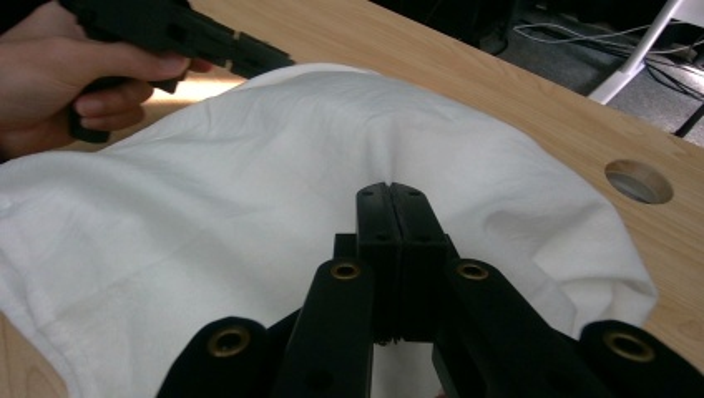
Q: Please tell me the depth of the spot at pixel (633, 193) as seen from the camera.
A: 28.1 cm
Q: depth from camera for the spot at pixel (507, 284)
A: 6.9 cm
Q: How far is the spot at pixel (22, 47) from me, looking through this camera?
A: 20.0 cm
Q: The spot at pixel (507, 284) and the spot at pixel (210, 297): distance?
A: 10.2 cm
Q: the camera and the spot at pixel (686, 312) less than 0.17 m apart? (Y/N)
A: N
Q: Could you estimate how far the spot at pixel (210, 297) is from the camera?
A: 12.9 cm
